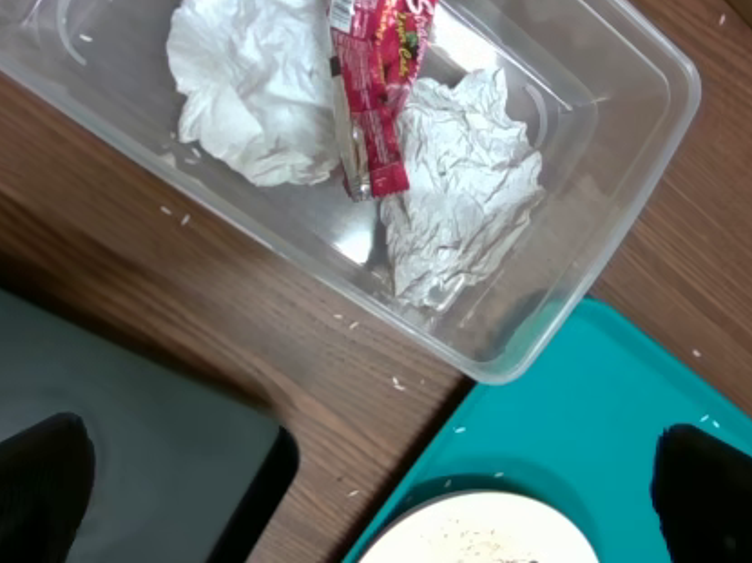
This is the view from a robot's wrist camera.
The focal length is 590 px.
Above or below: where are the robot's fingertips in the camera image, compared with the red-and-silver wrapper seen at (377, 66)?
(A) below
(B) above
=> A
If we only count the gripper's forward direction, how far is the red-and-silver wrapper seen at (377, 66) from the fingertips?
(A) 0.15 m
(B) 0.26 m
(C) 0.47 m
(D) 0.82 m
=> B
